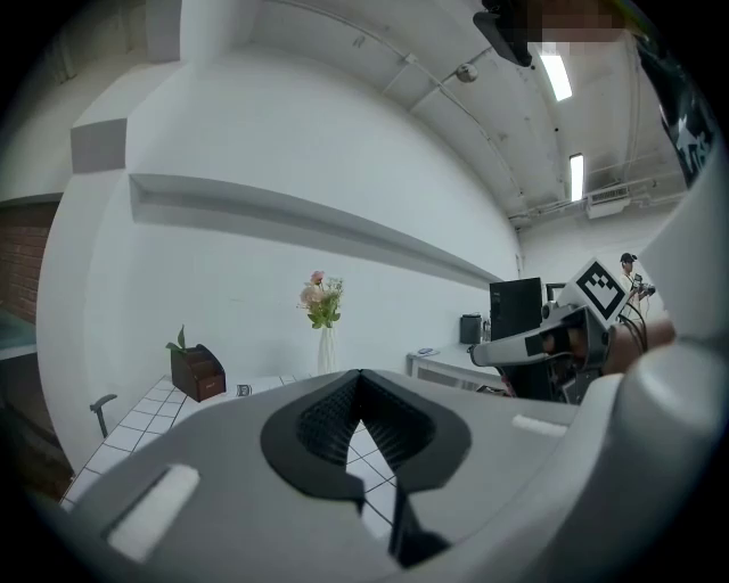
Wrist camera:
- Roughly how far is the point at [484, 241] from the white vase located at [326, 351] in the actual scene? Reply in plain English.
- Straight-line distance, the point at [484, 241] to the white vase located at [326, 351]: 2.001 metres.
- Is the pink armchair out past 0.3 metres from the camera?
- The camera can't see the pink armchair from here.
